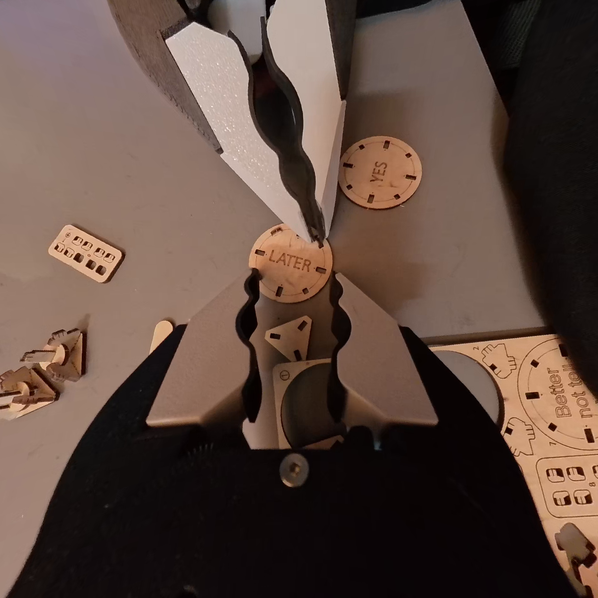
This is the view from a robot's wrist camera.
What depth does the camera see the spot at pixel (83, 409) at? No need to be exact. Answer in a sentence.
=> The spot at pixel (83, 409) is at a depth of 15 centimetres.
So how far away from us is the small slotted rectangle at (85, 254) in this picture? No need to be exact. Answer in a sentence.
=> The distance from the camera to the small slotted rectangle at (85, 254) is 17 centimetres.
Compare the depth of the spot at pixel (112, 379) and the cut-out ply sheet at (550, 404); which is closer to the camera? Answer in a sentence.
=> Measured from the camera, the closer of the spot at pixel (112, 379) and the cut-out ply sheet at (550, 404) is the cut-out ply sheet at (550, 404).
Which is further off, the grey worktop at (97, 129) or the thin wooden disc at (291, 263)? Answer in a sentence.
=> Between the grey worktop at (97, 129) and the thin wooden disc at (291, 263), the more distant from the lens is the grey worktop.
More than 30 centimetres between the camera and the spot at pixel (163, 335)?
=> no
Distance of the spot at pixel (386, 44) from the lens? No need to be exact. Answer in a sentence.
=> The spot at pixel (386, 44) lies at roughly 18 centimetres from the camera.
